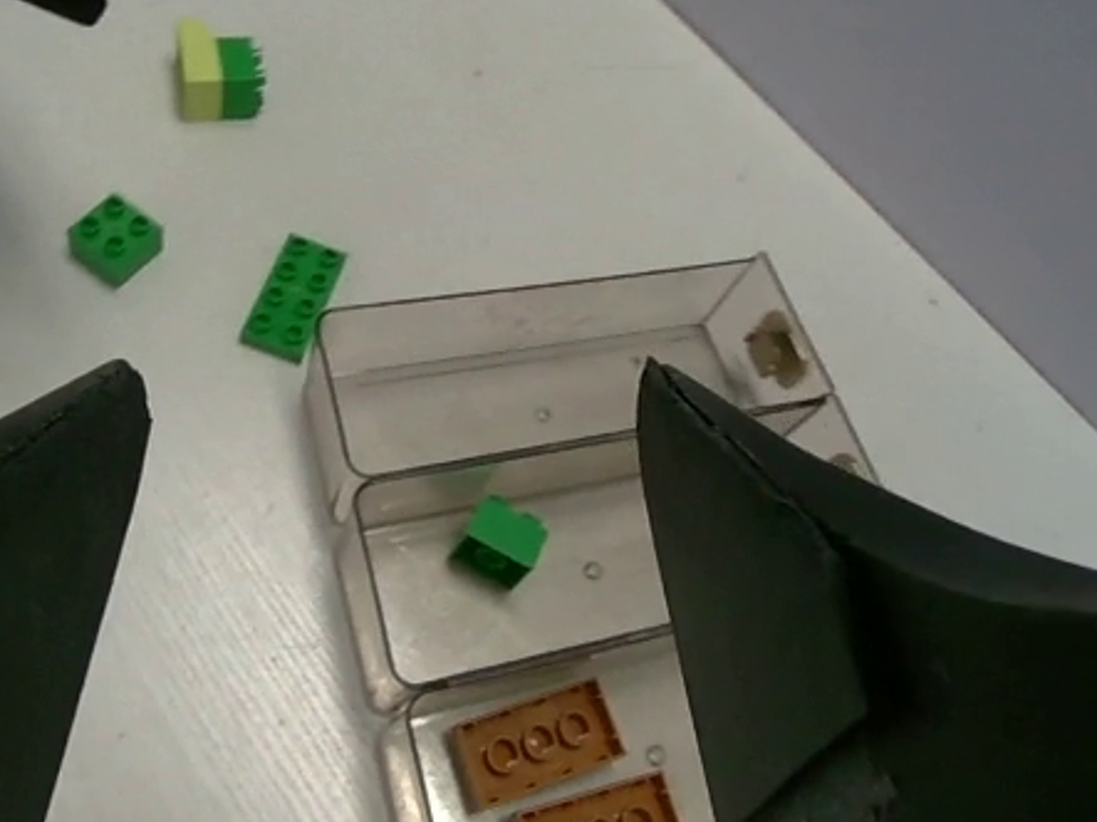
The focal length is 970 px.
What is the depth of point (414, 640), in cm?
40.4
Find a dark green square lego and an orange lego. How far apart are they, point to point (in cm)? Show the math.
Dark green square lego: pixel (115, 241), depth ≈ 45.6 cm
Orange lego: pixel (533, 746), depth ≈ 38.2 cm
Offset in the image plane ≈ 27.8 cm
Depth offset = 45.6 - 38.2 = 7.4 cm
Straight-line distance = √(offset in the image plane² + depth offset²) = √(27.8² + 7.4²) = 28.8 cm
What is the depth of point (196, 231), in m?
0.492
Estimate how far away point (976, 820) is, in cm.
6.2
